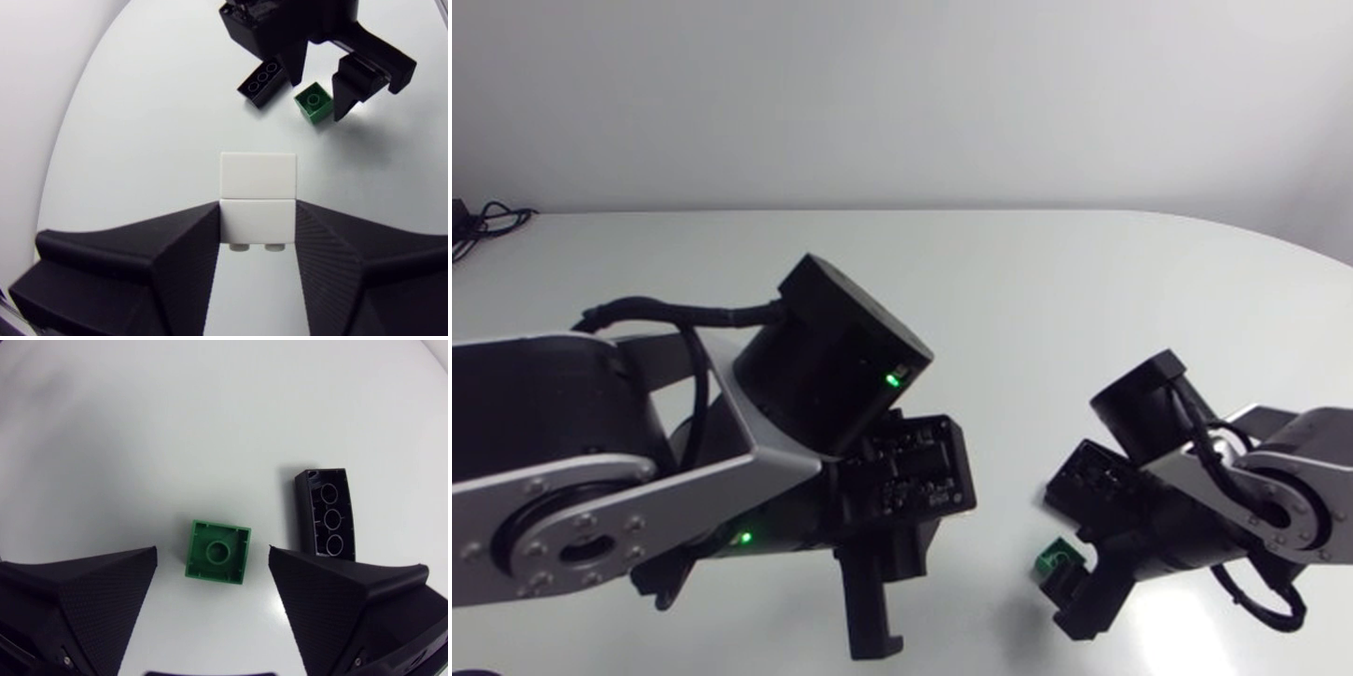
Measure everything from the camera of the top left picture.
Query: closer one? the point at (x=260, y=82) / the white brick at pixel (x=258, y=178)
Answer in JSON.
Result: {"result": "white brick at pixel (x=258, y=178)"}
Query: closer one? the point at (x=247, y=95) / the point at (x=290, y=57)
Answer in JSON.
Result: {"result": "point at (x=290, y=57)"}
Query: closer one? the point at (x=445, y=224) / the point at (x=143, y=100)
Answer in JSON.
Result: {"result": "point at (x=445, y=224)"}
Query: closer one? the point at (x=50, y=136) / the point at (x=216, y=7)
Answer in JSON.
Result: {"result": "point at (x=216, y=7)"}
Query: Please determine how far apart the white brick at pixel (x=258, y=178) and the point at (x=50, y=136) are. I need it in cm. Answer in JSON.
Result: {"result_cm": 73.2}
